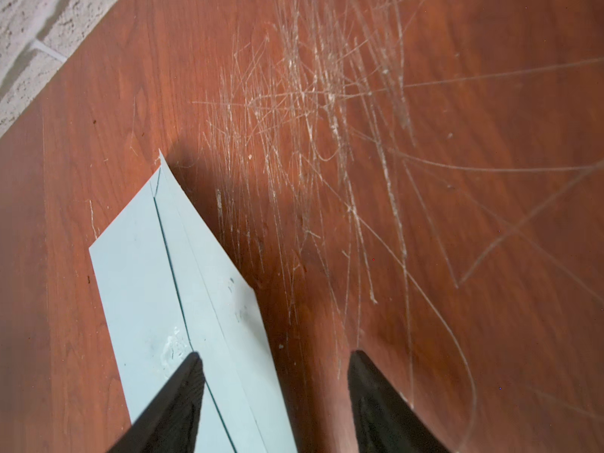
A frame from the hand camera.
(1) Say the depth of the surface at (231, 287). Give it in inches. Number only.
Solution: 5.5
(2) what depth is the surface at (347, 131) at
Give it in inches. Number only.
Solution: 4.7
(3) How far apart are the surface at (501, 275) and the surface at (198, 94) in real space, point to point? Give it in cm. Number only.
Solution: 17.7
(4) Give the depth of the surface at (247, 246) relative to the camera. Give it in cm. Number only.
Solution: 13.9
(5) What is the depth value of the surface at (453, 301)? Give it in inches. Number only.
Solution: 4.0
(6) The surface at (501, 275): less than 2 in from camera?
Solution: no
